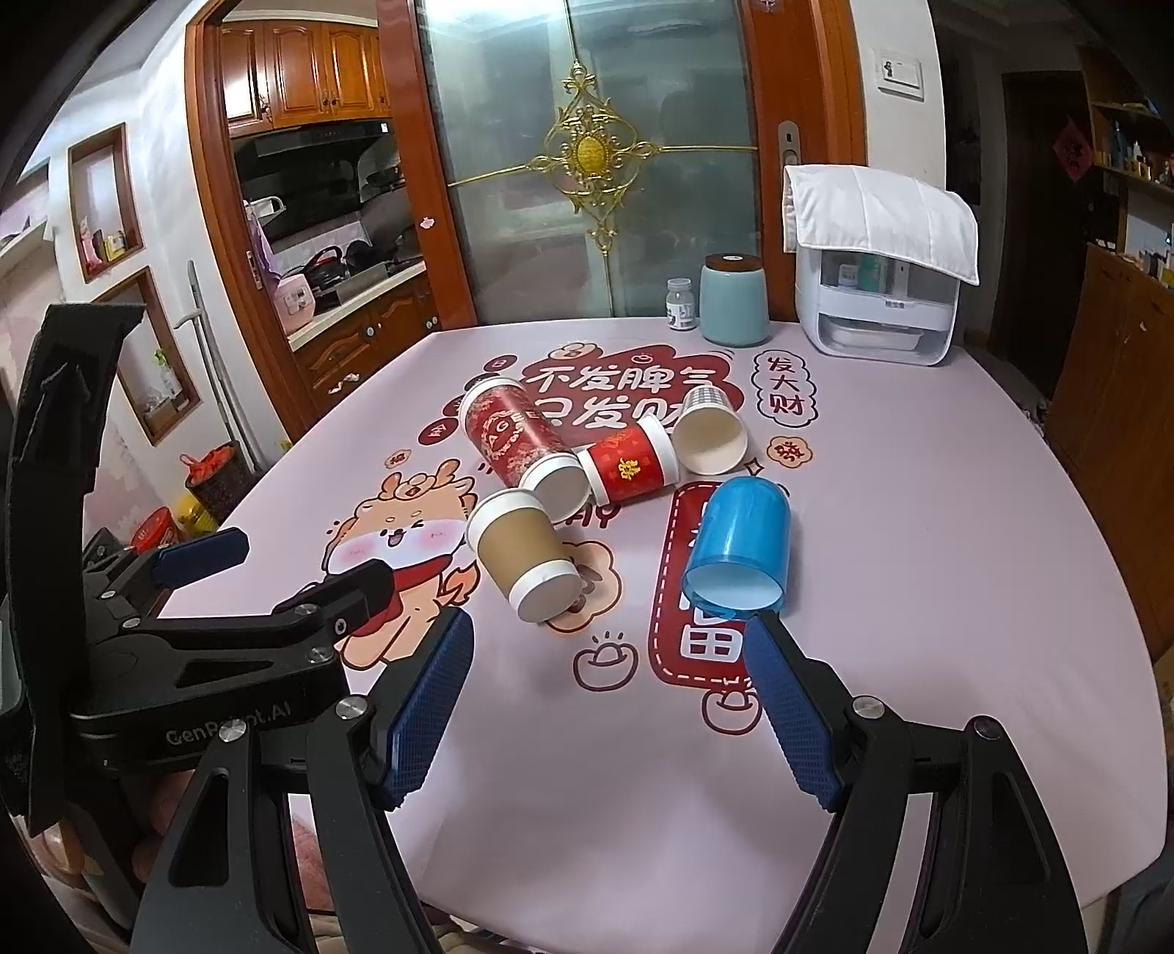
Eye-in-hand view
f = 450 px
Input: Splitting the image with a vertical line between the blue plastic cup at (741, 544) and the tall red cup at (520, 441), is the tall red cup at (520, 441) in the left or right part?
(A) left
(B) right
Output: (A)
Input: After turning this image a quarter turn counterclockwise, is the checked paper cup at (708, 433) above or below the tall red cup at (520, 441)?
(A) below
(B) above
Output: (B)
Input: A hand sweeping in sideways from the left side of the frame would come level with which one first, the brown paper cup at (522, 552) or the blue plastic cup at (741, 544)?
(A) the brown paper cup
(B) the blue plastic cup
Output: (A)
